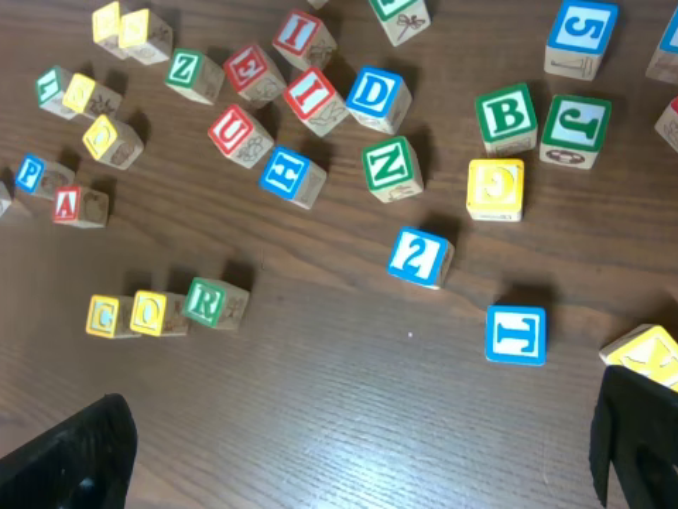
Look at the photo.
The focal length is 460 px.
Which way does the yellow block at 149,310 slide in the picture if it's pulled away from the blue-edged cube at 516,323, left or right?
left
Would a leftward swipe starting at the yellow block at 149,310, as seen by the camera, head toward the blue-edged cube at 516,323?
no
